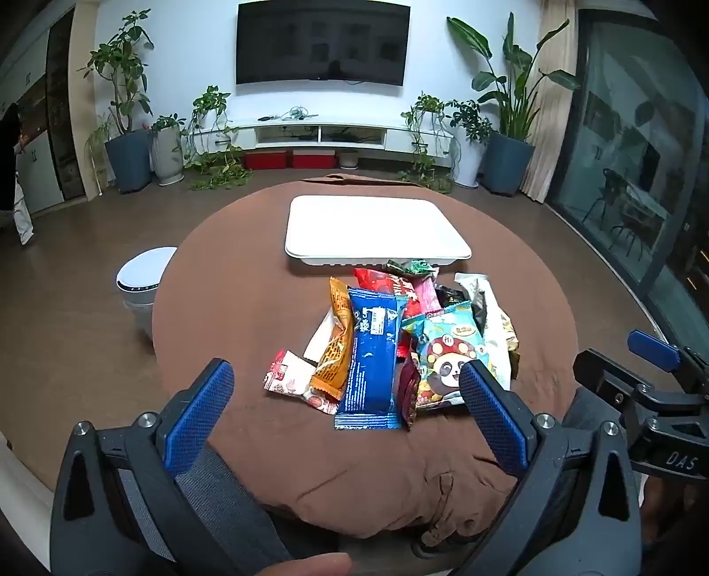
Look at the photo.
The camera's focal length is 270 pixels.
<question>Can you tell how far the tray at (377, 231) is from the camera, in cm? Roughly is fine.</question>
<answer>51 cm</answer>
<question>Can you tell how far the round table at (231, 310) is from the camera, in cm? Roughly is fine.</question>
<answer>35 cm</answer>
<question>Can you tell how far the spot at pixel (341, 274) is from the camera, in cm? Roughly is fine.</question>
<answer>42 cm</answer>
